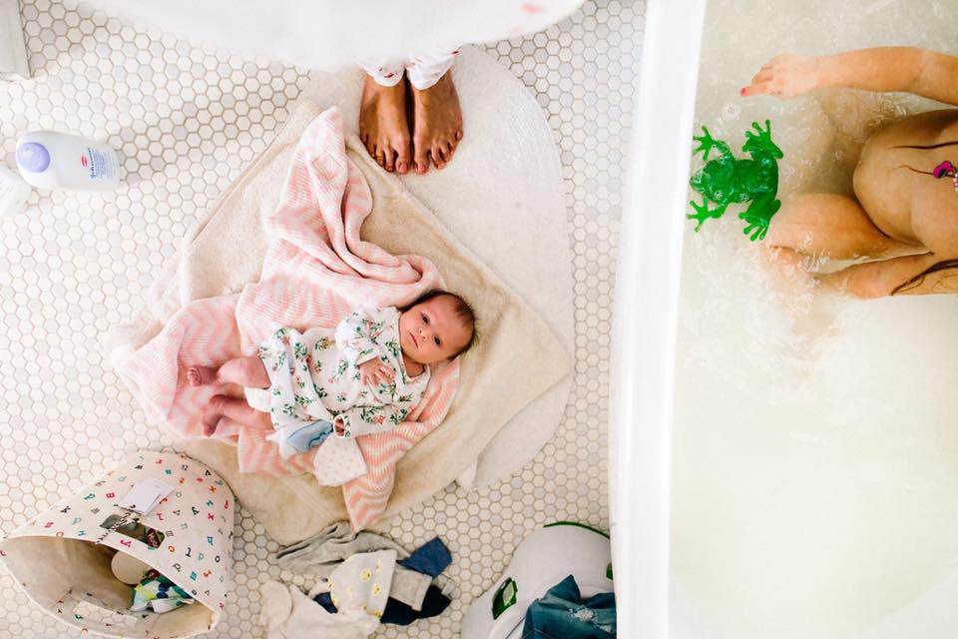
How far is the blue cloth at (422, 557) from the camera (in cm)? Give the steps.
Endpoints: (402, 566), (441, 538)
True size ≈ 10.0 cm
Size in pixels = √((441 - 402)² + (566 - 538)²) = 48 px
Focal length ≈ 700 px
Distance = focal length · true size / size in pixels = 700 · 10.0 / 48 = 145.8 cm
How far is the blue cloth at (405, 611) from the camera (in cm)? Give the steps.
Endpoints: (380, 619), (451, 599)
True size ≈ 15.3 cm
Size in pixels = √((451 - 380)² + (619 - 599)²) = 74 px
Distance = focal length · true size / size in pixels = 700 · 15.3 / 74 = 144.7 cm
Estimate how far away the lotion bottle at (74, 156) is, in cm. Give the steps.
Endpoints: (15, 160), (120, 161)
True size ≈ 19.2 cm
Size in pixels = √((120 - 15)² + (161 - 160)²) = 105 px
Distance = focal length · true size / size in pixels = 700 · 19.2 / 105 = 128.0 cm
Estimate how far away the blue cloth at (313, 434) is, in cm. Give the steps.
Endpoints: (289, 446), (333, 425)
True size ≈ 9.6 cm
Size in pixels = √((333 - 289)² + (446 - 425)²) = 49 px
Distance = focal length · true size / size in pixels = 700 · 9.6 / 49 = 137.1 cm
